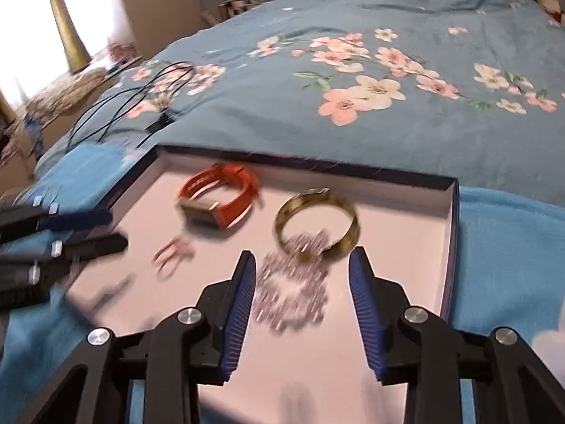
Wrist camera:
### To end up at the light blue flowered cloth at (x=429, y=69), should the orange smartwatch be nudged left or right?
right

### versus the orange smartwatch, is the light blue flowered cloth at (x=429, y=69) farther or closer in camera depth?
farther

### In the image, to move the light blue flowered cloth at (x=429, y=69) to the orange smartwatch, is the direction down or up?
down

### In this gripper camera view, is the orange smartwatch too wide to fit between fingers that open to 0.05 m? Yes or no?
yes

